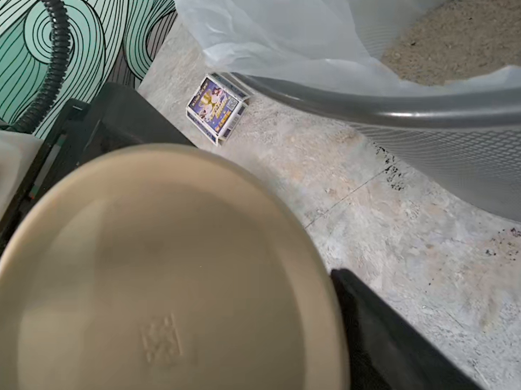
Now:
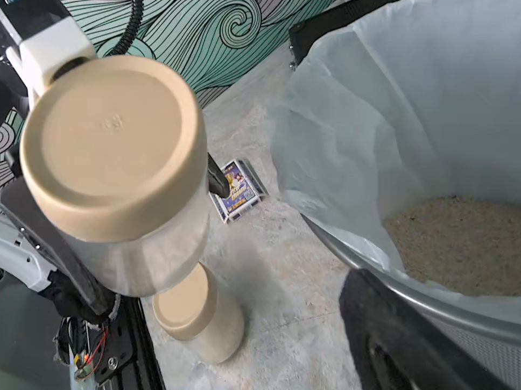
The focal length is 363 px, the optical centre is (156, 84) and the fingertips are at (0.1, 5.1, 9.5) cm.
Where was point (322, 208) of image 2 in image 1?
[261, 53]
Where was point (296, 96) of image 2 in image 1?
out of view
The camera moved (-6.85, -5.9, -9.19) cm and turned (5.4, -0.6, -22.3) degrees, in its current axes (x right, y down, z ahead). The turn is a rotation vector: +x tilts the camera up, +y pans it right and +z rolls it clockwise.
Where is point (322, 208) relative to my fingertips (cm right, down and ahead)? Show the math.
Same point in image 1: (261, 53)
Lens distortion: small, but non-square pixels can throw off triangulation
Depth ≈ 25.4 cm
Right of the camera ≈ 11.6 cm
Down from the camera ≈ 8.1 cm
From the fingertips = (right, down, depth) − fingertips = (11.6, 8.1, 25.4) − (0.1, 5.1, 9.5) = (11.5, 3.0, 15.9) cm
Between the fingers? no
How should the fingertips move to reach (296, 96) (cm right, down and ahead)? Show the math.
Same point in image 1: out of view, so can't triangulate
Depth ≈ 32.0 cm
Right of the camera = (x − centre x) × depth ÷ focal length = (296 − 156) × 32.0 ÷ 363 = 12.3 cm
Down from the camera = (y − centre y) × depth ÷ focal length = (96 − 84) × 32.0 ÷ 363 = 1.1 cm
From the fingertips = (right, down, depth) − fingertips = (12.3, 1.1, 32.0) − (0.1, 5.1, 9.5) = (12.2, -4.0, 22.5) cm
Between the fingers? no
